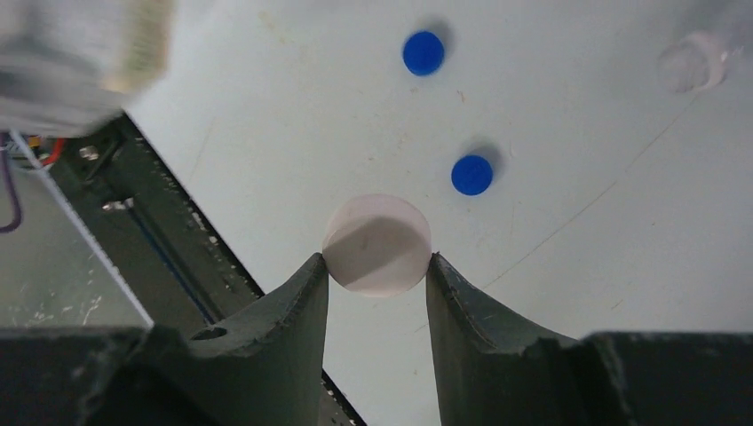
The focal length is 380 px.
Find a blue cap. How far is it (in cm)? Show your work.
Location: (422, 51)
Opposite edges: (413, 34), (432, 72)
Span in pixels = √((432 − 413)² + (72 − 34)²) = 42 px
Physical span ≈ 3.1 cm
Depth = focal length × physical span / span in pixels = 380 × 3.1 / 42 = 28.0 cm
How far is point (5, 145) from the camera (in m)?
0.418
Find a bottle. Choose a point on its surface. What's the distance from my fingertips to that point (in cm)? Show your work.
Where the fingertips would meet: at (377, 259), depth ≈ 14.9 cm
Bottle: at (696, 62), depth ≈ 21.0 cm
Ahead = object depth − fingertip depth = 21.0 − 14.9 = 6.1 cm
Right of the fingertips ≈ 17.7 cm
Down from the fingertips ≈ -10.2 cm
Straight-line distance = √(ahead² + right² + down²) = √(6.1² + 17.7² + (-10.2)²) = 21.3 cm
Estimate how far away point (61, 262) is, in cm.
41.6
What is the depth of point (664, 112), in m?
0.251
